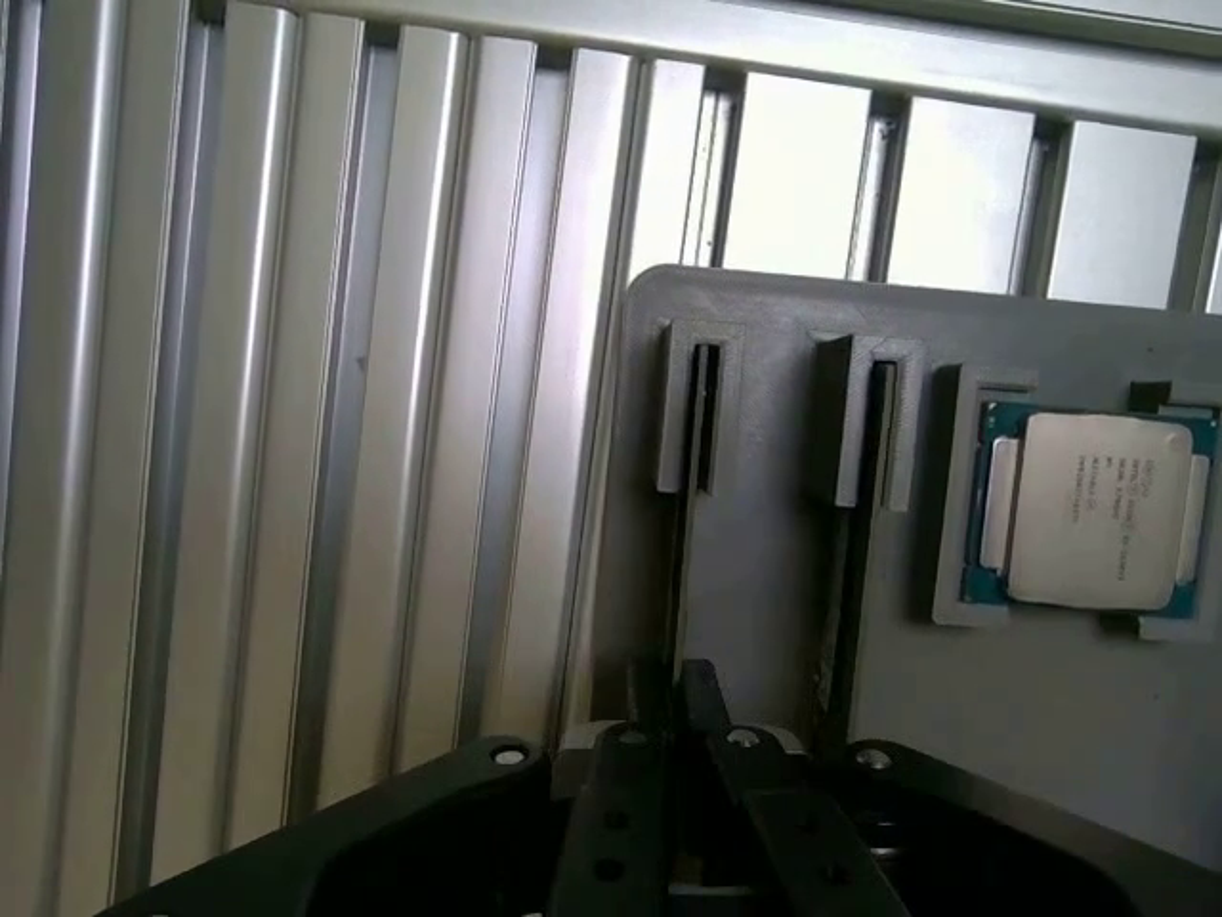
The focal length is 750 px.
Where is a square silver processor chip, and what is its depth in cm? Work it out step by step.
Location: (1100, 497)
Endpoints: (1088, 609), (1111, 417)
Apparent size = √((1111 − 1088)² + (609 − 417)²) = 193 px
True size ≈ 4.2 cm
Depth = focal length × true size ÷ apparent size = 750 × 4.2 ÷ 193 = 16.3 cm
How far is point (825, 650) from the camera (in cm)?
17.0
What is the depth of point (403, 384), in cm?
17.8
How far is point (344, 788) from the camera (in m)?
0.181
